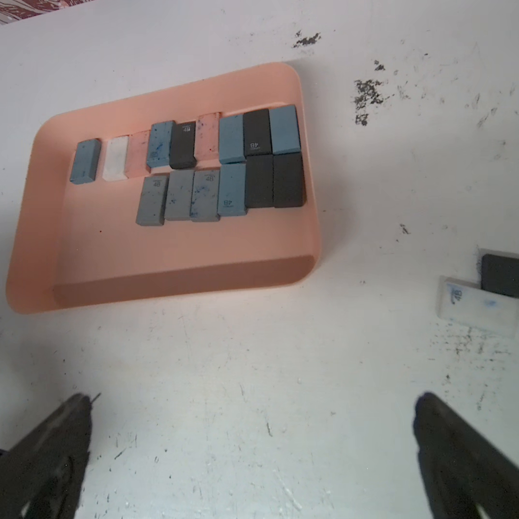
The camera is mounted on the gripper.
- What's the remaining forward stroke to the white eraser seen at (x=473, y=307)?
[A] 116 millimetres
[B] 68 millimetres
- [A]
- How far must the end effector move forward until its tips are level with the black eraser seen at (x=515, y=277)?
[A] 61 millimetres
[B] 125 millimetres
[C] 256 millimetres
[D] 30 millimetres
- [B]
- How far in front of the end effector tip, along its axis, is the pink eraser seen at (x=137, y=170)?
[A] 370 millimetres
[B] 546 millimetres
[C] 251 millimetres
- [C]
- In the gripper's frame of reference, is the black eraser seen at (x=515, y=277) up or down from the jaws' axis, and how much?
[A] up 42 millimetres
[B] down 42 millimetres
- [B]
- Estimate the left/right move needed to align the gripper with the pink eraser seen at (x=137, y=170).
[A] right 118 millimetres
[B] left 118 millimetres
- [B]
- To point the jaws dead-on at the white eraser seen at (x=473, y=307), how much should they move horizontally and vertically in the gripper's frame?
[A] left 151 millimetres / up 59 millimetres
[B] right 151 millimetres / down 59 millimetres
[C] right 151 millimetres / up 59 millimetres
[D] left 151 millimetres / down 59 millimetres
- [B]
